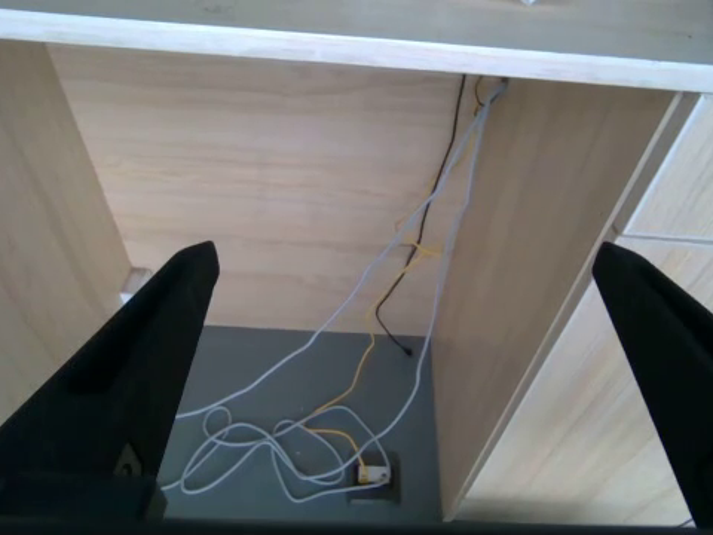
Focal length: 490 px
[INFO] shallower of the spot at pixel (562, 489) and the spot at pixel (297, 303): spot at pixel (562, 489)
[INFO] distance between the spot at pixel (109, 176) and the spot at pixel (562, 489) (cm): 102.1
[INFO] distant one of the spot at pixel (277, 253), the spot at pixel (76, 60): spot at pixel (277, 253)
